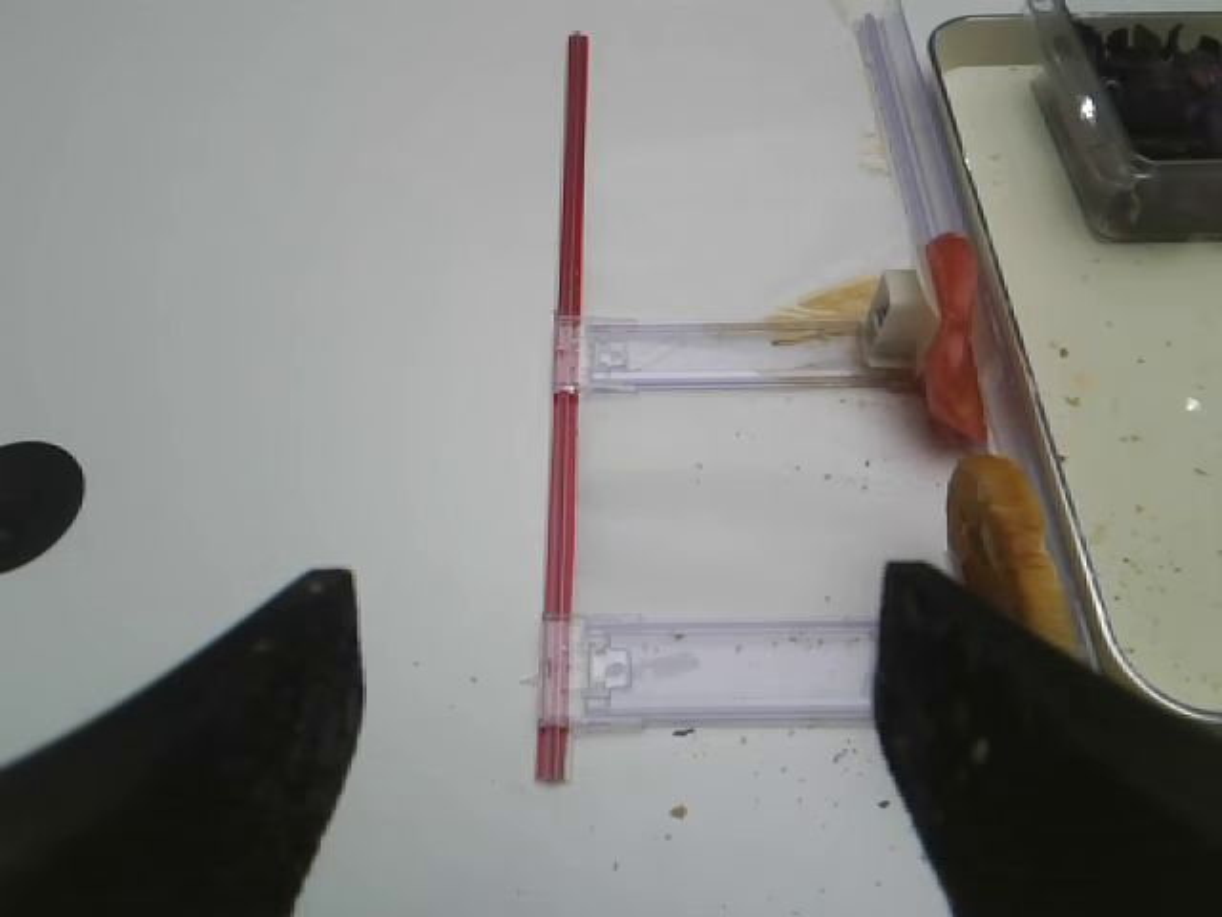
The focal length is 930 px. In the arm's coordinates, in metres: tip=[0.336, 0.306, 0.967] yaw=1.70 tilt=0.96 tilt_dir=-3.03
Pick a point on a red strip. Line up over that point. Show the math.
Red strip: pixel (562, 501)
Spot straight below the gripper: (600, 874)
Error right in the image ≈ -0.015 m
Error up in the image ≈ 0.132 m
Image right, in the arm's axes = (cos(yaw), sin(yaw)) = (cos(1.70), sin(1.70)) = (-0.129, 0.992)
Image up, in the arm's axes = (-sin(yaw), cos(yaw)) = (-0.992, -0.129)
Move = error right * image right + error up * image up = -0.015 * (-0.129, 0.992) + 0.132 * (-0.992, -0.129) = (-0.129, -0.032) m
Goal = tip + move = (0.336, 0.306) + (-0.129, -0.032) = (0.207, 0.274) m
Distance to move = sqrt((-0.129)^2 + (-0.032)^2) = 0.133 m
Lined up before the move (within 0.02 m)? 0.133 >= 0.02, so no
